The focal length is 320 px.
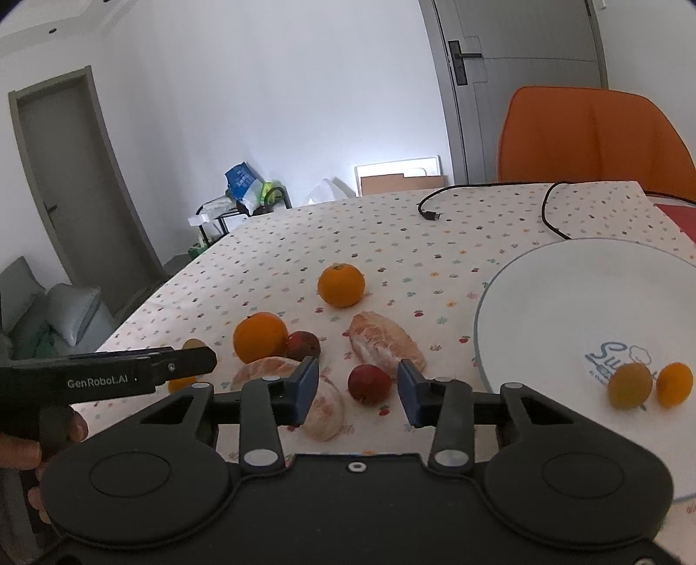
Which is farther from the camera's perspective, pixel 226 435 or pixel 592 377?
pixel 226 435

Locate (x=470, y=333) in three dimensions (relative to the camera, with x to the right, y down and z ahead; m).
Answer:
(0.077, 0.032, 0.212)

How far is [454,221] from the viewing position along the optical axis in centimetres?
36.8

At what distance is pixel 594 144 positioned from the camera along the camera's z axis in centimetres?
49.5

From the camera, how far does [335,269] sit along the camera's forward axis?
0.886 feet

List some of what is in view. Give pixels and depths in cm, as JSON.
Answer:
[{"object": "small red fruit", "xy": [369, 383], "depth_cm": 18.1}]

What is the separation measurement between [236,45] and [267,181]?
910 mm

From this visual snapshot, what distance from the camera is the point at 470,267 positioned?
0.920 feet

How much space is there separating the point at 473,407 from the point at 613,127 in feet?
2.406

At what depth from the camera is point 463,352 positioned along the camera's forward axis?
0.199 meters

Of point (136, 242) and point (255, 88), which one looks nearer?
point (255, 88)

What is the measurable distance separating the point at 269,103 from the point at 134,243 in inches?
64.13

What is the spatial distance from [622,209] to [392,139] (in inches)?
56.56

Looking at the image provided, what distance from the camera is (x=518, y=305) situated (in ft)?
0.623

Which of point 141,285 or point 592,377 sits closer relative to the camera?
point 592,377

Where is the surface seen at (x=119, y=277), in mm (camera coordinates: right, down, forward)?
(-1918, -79, 2111)

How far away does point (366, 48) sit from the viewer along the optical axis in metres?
1.311

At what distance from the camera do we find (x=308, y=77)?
58.05 inches
